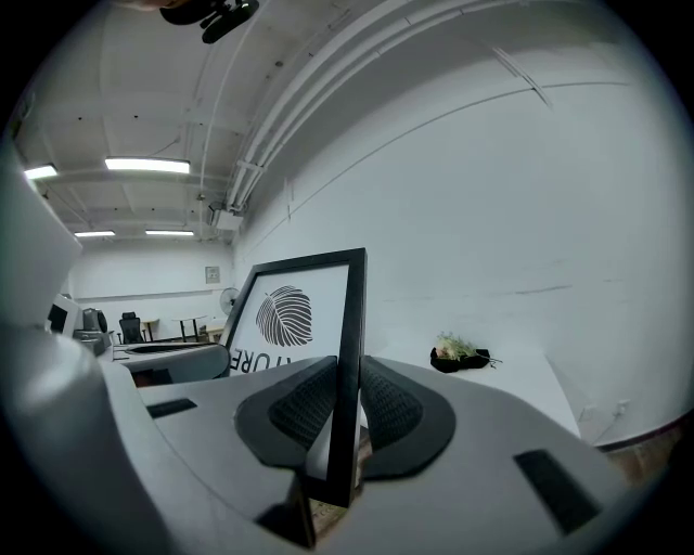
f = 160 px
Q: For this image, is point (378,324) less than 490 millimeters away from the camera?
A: No
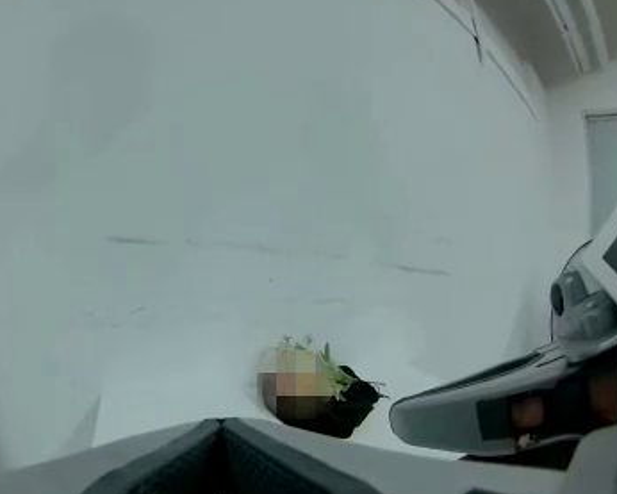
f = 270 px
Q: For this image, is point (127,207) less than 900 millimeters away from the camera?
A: Yes
